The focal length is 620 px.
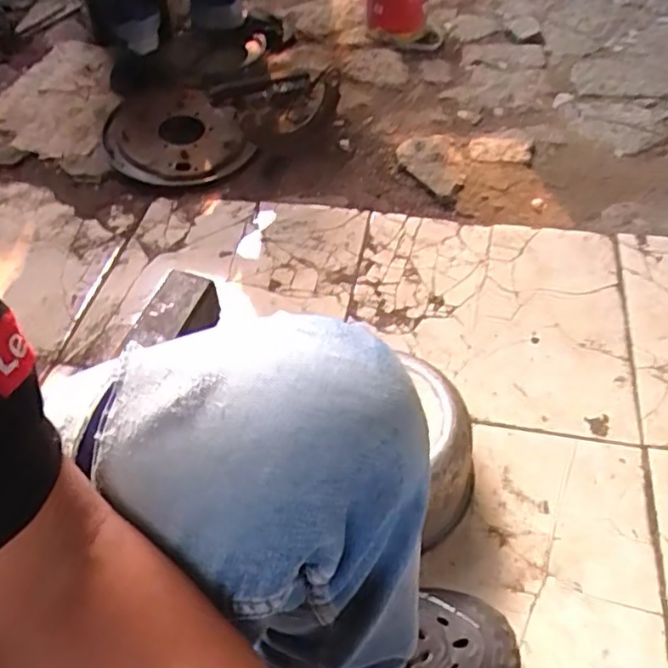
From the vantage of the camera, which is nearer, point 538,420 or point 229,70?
point 538,420

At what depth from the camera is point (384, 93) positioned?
4.070 feet

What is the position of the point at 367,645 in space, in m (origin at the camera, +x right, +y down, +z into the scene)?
(0.024, 0.225, 0.450)

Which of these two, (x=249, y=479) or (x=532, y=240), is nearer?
(x=249, y=479)

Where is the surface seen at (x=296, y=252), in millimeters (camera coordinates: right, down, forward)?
(-62, -132, 1010)

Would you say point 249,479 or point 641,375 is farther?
point 641,375

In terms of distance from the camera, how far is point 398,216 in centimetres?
106.8

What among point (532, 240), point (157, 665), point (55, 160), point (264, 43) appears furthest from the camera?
point (264, 43)

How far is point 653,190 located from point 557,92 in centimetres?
29.1

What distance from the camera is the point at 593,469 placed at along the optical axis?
76.7 centimetres

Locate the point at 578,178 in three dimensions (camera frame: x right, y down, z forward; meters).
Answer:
(0.432, -0.276, 1.107)

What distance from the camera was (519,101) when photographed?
1197mm

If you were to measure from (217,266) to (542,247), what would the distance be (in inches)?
20.90

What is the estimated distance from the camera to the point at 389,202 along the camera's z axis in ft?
3.68

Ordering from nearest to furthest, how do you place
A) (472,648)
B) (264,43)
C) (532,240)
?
(472,648) < (532,240) < (264,43)

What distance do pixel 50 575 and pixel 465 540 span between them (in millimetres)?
553

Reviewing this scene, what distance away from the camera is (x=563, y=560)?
696 millimetres

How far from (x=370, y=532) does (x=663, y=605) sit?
506 millimetres

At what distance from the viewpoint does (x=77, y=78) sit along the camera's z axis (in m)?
1.27

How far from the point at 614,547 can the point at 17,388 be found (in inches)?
26.30

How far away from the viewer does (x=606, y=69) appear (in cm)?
138.5

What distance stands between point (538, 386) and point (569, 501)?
16.7cm

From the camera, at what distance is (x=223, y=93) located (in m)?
1.29
